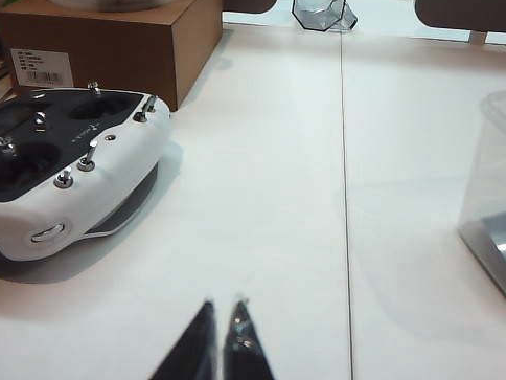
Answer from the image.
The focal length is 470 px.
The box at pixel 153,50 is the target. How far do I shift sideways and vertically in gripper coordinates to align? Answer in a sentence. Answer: Move the gripper 4.3 inches to the left and 2.9 inches down.
